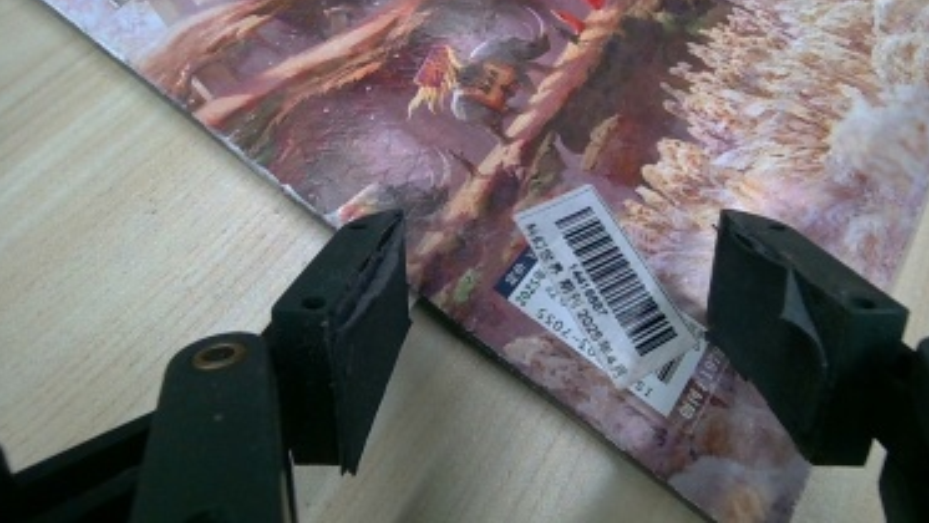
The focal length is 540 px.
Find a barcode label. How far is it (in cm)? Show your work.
Pixel: (638, 329)
Edges: (561, 197), (663, 365)
Size in the image = sqrt((663 - 561)**2 + (365 - 197)**2) = 197 px
Real size ~ 4.1 cm
Distance from the camera = focal length * real size / size in the image = 540 * 4.1 / 197 = 11.2 cm
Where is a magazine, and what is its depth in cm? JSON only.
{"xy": [561, 85], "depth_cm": 13.2}
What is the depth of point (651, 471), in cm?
9.8
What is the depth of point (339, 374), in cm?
6.6
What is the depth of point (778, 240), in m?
0.081
